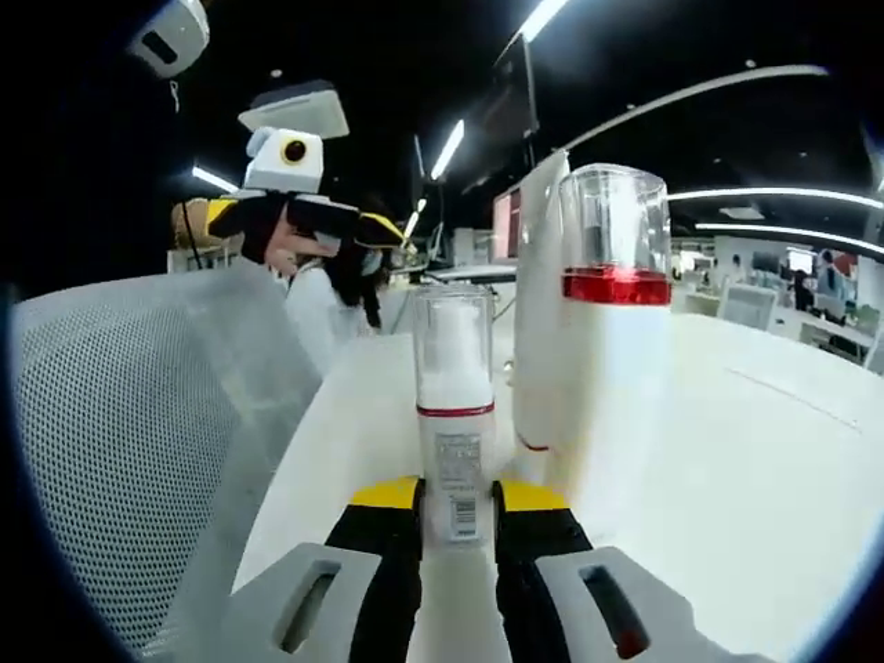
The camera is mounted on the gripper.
Would you mind estimating how wide the bottle located at (452, 314) is? Tell me briefly.
Answer:
The bottle located at (452, 314) is roughly 1.0 inches across.
